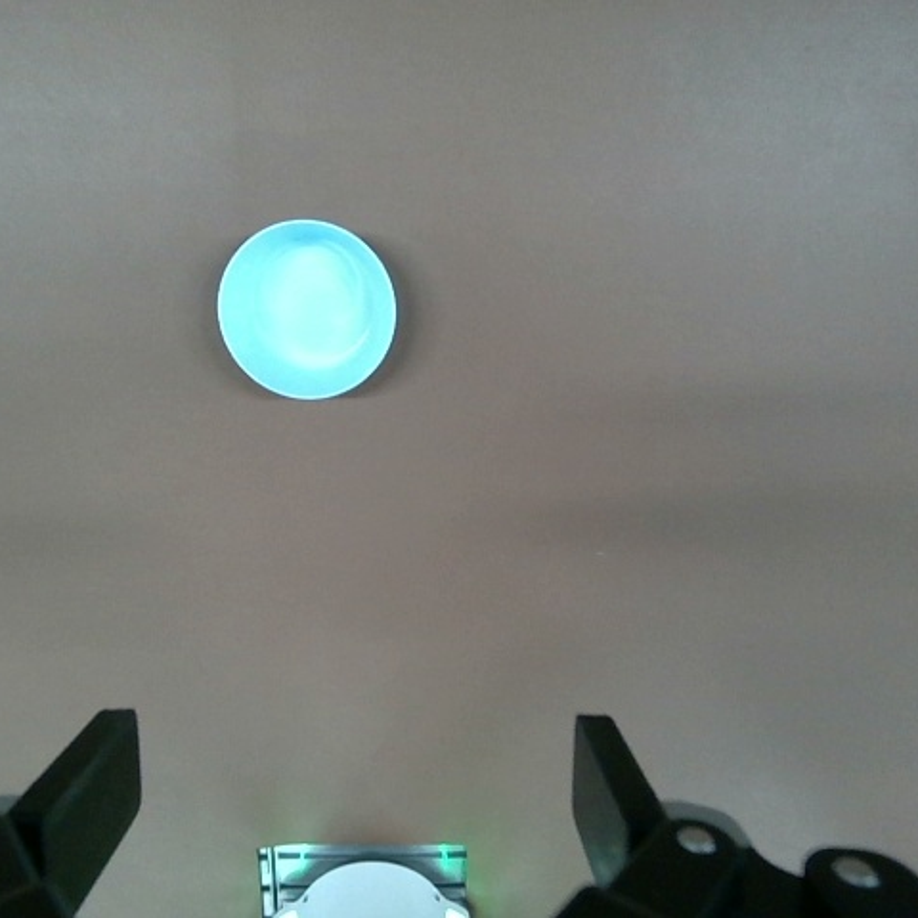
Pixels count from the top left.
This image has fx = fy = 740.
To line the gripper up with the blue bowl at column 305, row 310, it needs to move six centimetres to the left.
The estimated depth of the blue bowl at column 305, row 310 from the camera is fifty-four centimetres.
